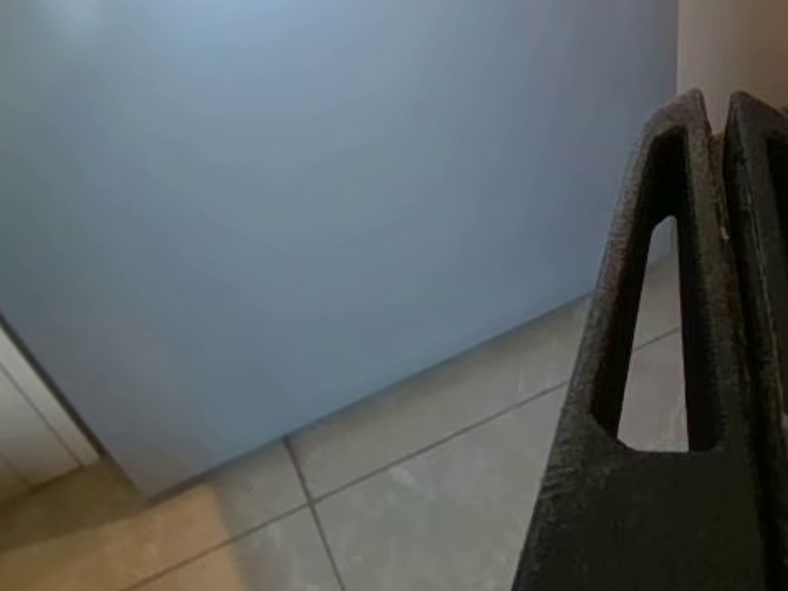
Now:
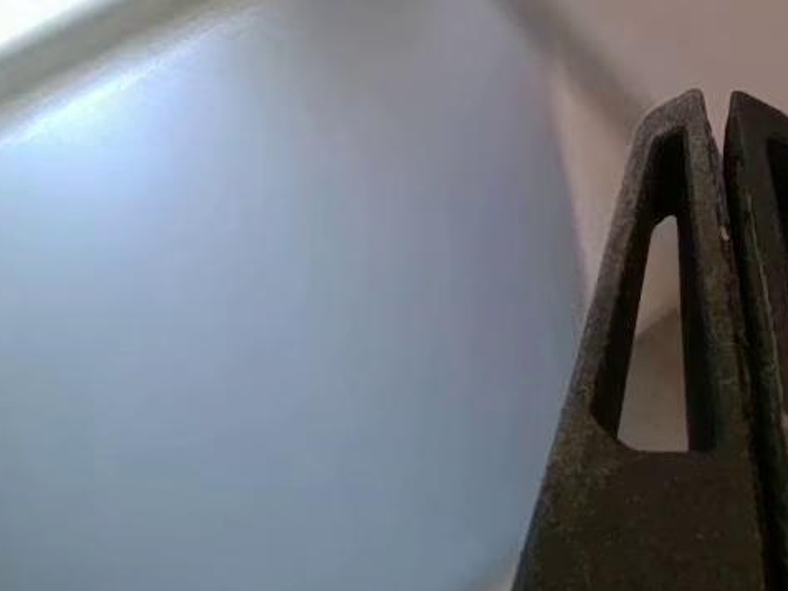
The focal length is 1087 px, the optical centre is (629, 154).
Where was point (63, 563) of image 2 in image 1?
[202, 91]
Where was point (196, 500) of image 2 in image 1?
[322, 75]
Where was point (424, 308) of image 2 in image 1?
out of view
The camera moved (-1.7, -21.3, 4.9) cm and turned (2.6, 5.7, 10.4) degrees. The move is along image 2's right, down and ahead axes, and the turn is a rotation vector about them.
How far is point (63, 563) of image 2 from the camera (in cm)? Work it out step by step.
In image 1: (202, 91)
Lens distortion: small
Without the rotation = (202, 91) rotated by (-2.6, -5.7, -10.4) degrees = (72, 230)
Disparity in y = 230 - 563 = -333 px
Pixels from centre = 230 - 154 = 76 px
Depth = (focal length * move down - pixels from centre * move ahead) / disparity = (1087 * (-21.3) - 76 * 4.9) / (-333) = (-23153.1 - 372.4) / (-333) = -23525.5 / (-333) = 70.6 cm
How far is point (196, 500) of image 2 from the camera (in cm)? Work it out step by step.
In image 1: (322, 75)
Lens distortion: small
Without the rotation = (322, 75) rotated by (-2.6, -5.7, -10.4) degrees = (197, 191)
Disparity in y = 191 - 500 = -309 px
Pixels from centre = 191 - 154 = 37 px
Depth = (focal length * move down - pixels from centre * move ahead) / disparity = (1087 * (-21.3) - 37 * 4.9) / (-309) = (-23153.1 - 181.3) / (-309) = -23334.4 / (-309) = 75.5 cm
